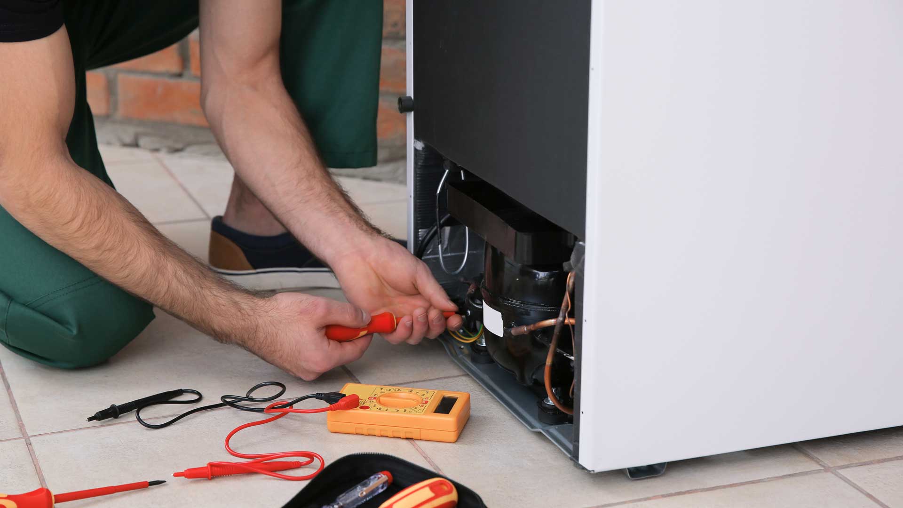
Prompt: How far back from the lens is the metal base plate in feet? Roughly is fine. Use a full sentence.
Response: The distance between the camera and the metal base plate comes out to 4 ft.

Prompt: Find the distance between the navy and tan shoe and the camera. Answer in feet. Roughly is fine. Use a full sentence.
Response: Looking through the camera, the navy and tan shoe is about 6 ft away.

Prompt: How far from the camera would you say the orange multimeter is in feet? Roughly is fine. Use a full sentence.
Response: Relative to the camera, the orange multimeter sits at a depth of 4 ft.

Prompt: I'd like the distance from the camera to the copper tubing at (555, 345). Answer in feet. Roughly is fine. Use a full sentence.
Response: From the lens, the copper tubing at (555, 345) is about 4 ft away.

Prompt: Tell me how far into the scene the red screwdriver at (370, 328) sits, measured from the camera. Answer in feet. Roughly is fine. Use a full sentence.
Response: The red screwdriver at (370, 328) appears at a camera distance of 5 ft.

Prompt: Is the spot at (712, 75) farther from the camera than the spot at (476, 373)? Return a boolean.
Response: False

